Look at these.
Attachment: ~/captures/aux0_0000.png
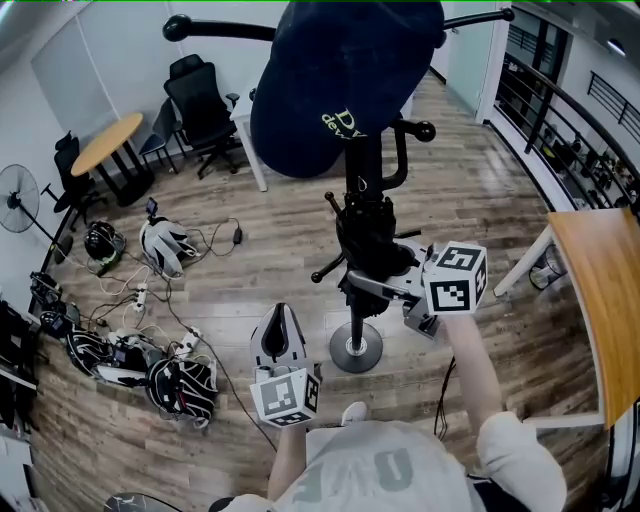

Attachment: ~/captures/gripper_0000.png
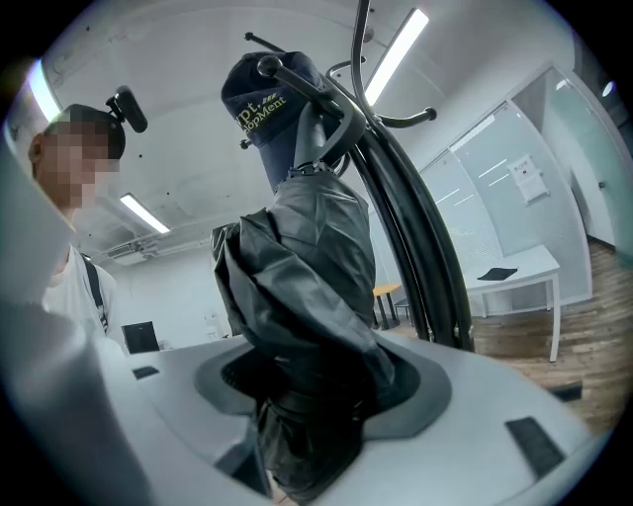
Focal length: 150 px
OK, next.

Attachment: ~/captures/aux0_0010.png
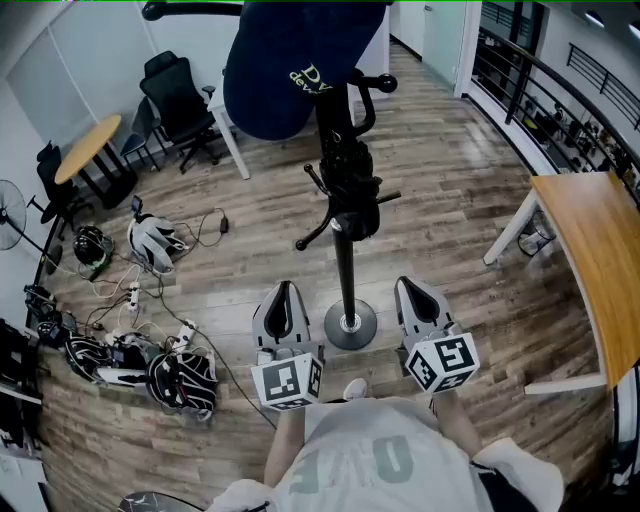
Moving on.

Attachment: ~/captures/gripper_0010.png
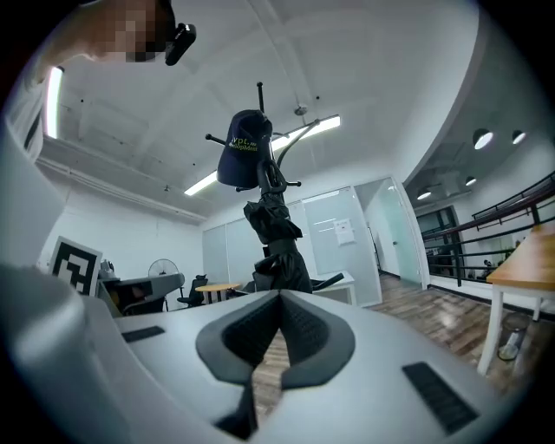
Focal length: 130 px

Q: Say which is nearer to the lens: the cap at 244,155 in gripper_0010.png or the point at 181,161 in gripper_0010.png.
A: the cap at 244,155 in gripper_0010.png
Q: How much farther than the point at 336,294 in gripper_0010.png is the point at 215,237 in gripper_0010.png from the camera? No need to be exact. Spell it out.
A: one hundred fifty-one centimetres
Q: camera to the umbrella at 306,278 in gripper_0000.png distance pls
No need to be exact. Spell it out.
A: eight centimetres
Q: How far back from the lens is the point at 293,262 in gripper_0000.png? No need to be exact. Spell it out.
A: nine centimetres
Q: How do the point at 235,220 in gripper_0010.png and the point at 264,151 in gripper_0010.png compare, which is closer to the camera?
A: the point at 264,151 in gripper_0010.png
